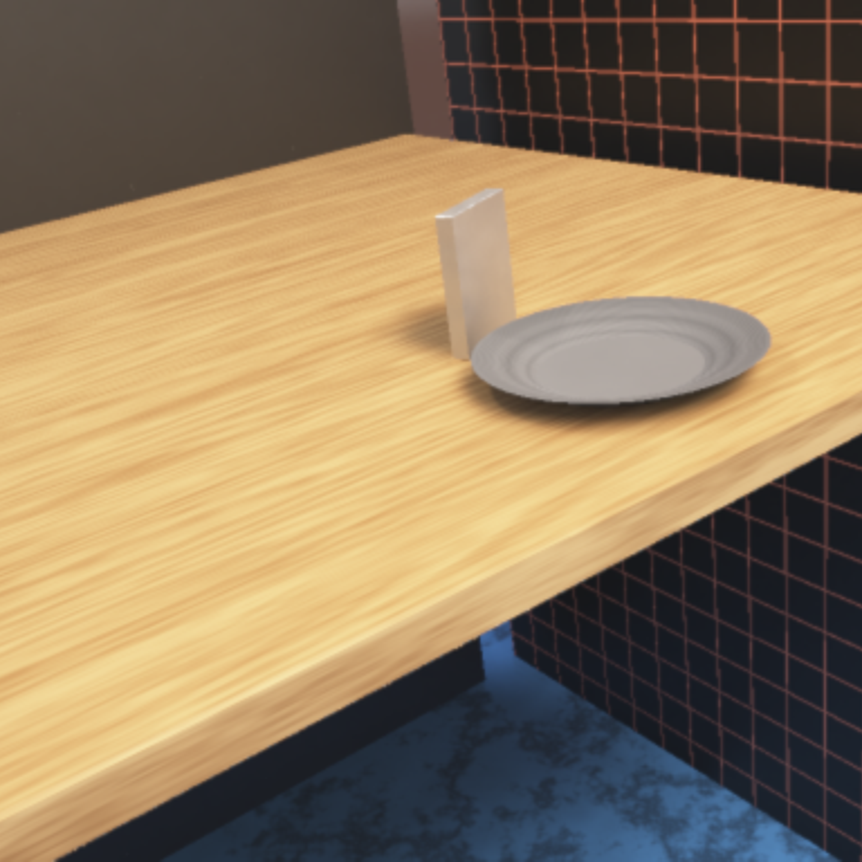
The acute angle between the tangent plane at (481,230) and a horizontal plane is 90 deg.
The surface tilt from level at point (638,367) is 0 deg.
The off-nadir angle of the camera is 67 deg.
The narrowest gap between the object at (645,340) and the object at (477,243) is 0.014 m.
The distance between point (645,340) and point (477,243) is 0.123 m.
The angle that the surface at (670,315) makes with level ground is 20 deg.
